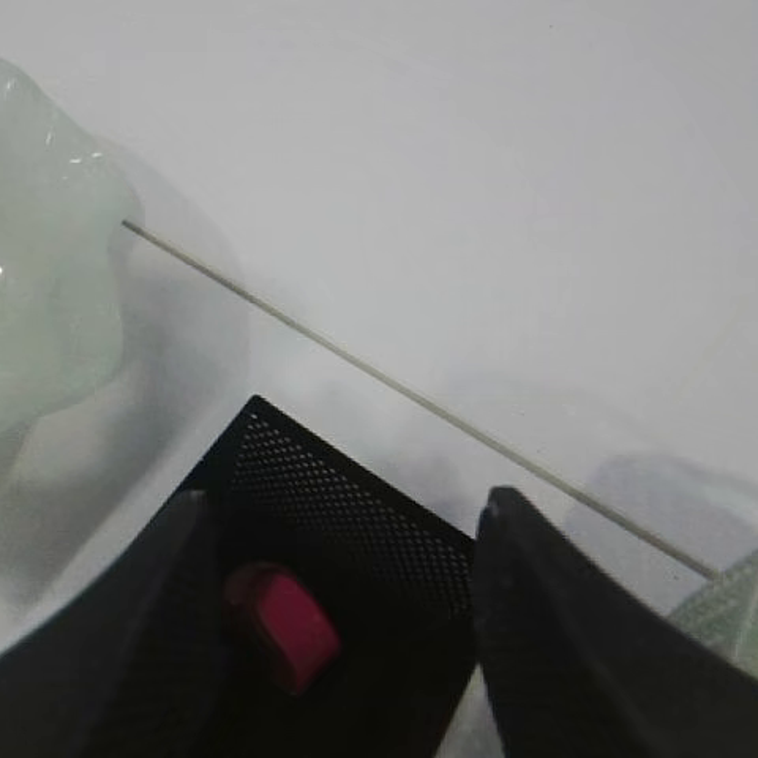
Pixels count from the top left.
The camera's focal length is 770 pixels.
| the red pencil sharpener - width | 0.8 in |
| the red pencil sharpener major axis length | 1.4 in |
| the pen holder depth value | 7.4 in |
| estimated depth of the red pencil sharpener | 8.5 in |
